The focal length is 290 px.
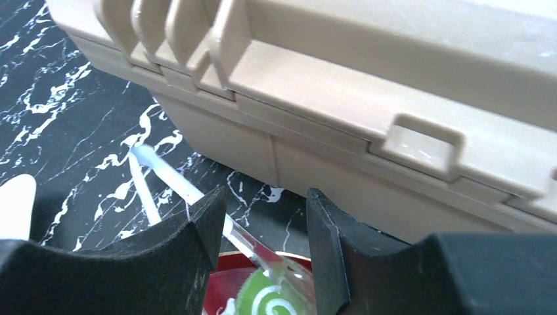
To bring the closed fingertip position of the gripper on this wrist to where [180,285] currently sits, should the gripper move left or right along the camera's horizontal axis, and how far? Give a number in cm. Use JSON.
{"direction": "left", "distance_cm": 2.0}

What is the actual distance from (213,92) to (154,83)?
0.128ft

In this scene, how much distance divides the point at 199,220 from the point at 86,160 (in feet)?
0.931

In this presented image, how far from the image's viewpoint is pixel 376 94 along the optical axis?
10.0cm

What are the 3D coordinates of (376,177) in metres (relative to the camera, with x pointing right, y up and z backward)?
(0.057, -0.010, -0.165)

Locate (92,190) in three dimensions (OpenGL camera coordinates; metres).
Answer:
(-0.194, -0.032, -0.295)

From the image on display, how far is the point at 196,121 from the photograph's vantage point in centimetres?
21.7

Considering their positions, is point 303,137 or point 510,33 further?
point 303,137

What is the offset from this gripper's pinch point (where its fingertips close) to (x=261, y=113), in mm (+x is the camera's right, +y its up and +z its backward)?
(1, 37, 30)

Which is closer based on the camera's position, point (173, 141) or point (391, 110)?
point (391, 110)

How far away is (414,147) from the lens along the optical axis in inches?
3.85

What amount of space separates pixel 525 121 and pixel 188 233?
0.367 ft

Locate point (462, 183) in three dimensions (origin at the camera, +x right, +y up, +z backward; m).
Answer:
(0.064, -0.008, -0.098)

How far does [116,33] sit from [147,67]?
1.8 cm

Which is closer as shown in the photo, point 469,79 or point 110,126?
point 469,79

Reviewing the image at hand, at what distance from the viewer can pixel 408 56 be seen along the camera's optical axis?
8.9 cm

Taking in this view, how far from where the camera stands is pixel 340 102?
10.1cm

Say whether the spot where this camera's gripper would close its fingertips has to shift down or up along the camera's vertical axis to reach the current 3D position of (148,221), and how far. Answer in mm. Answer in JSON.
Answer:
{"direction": "down", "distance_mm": 42}

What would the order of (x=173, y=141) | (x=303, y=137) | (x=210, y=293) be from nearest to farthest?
(x=303, y=137)
(x=210, y=293)
(x=173, y=141)

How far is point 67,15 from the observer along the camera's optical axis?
5.17 inches

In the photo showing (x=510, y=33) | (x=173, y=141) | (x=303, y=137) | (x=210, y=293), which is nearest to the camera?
(x=510, y=33)

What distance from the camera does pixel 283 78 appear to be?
105 mm

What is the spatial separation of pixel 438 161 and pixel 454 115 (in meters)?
0.016

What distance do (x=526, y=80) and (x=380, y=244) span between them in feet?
0.202

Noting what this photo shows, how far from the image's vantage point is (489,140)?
0.297 ft

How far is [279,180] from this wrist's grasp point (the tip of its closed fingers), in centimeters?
10.6

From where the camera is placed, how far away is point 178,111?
0.215 m
